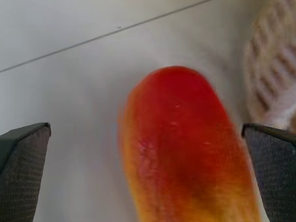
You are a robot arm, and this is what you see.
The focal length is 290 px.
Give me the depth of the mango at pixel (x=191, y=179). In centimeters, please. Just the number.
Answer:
11.8
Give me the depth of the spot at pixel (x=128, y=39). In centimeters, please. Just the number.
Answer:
21.7
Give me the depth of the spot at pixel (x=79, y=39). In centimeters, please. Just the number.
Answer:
21.0
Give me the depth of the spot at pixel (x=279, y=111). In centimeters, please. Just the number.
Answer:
14.9
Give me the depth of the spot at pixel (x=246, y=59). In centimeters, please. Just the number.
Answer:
19.8
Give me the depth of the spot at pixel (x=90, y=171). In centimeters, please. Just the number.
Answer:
15.4
